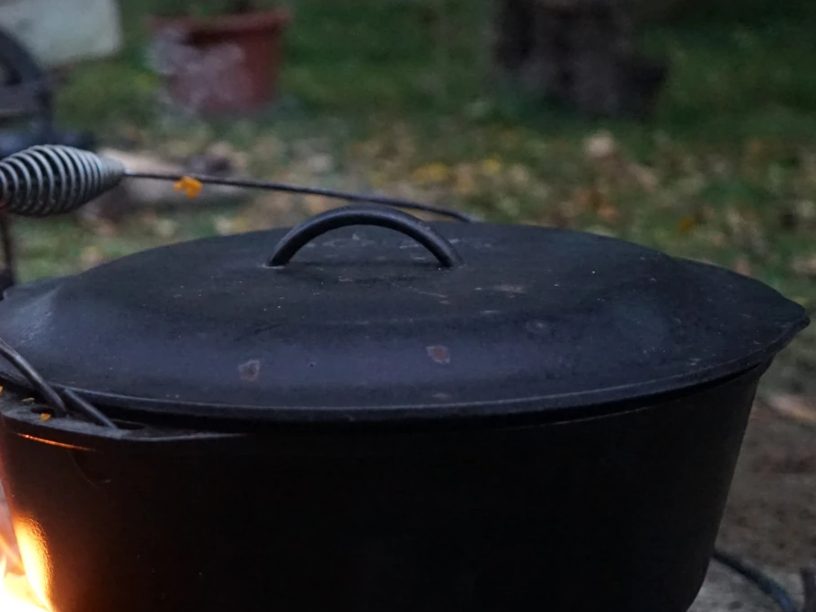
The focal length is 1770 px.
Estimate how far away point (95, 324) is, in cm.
79.9
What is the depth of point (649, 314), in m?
0.79
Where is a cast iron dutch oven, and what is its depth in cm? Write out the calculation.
Location: (379, 452)
Endpoints: (5, 471), (740, 432)
Span in the image = √((740 - 5)² + (471 - 432)²) = 736 px
Actual span ≈ 31.7 cm
Distance = focal length × actual span / span in the image = 1770 × 31.7 / 736 = 76.2 cm
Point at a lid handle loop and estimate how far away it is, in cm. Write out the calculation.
Location: (368, 220)
Endpoints: (287, 233), (455, 247)
Span in the image = √((455 - 287)² + (247 - 233)²) = 169 px
Actual span ≈ 7.8 cm
Distance = focal length × actual span / span in the image = 1770 × 7.8 / 169 = 81.7 cm
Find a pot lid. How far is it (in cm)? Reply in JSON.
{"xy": [391, 323], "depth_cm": 75.9}
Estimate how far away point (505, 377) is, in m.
0.73
